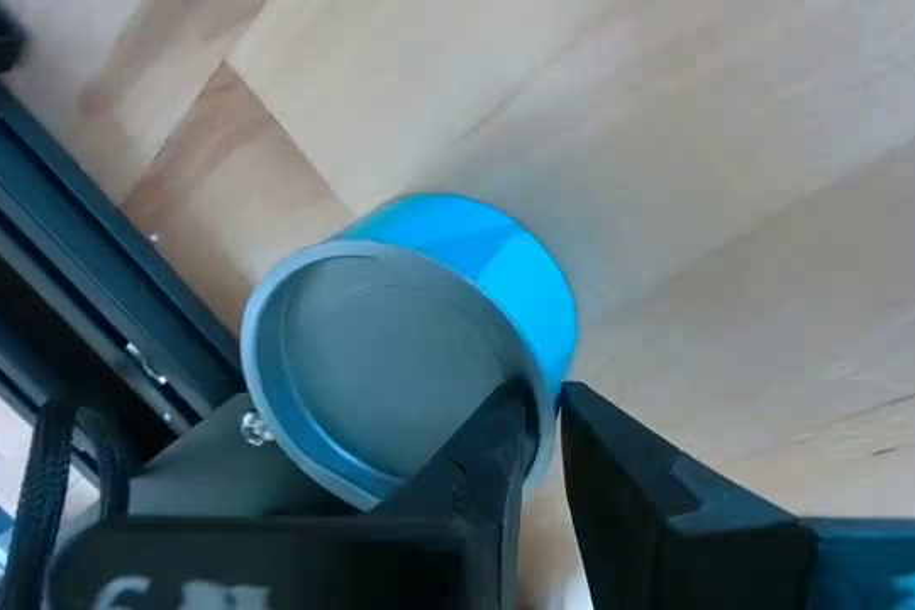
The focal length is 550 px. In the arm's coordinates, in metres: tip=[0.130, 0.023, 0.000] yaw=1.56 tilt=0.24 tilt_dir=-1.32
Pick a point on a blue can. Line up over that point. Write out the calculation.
Blue can: pixel (431, 331)
Where the gripper would land: (552, 344)
Error right in the picture ≈ -0.023 m
Error up in the picture ≈ 0.013 m
Picture right, in the arm's axes = (cos(yaw), sin(yaw)) = (cos(1.56), sin(1.56)) = (0.011, 1.000)
Picture up, in the arm's axes = (-sin(yaw), cos(yaw)) = (-1.000, 0.011)
Move = error right · picture right + error up · picture up = -0.023 · (0.011, 1.000) + 0.013 · (-1.000, 0.011) = (-0.013, -0.023) m
Goal = tip + move = (0.130, 0.023) + (-0.013, -0.023) = (0.117, 0.000) m
Distance to move = √((-0.013)² + (-0.023)²) = 0.026 m
Lined up already (within 0.02 m)? 0.026 ≥ 0.02, so no
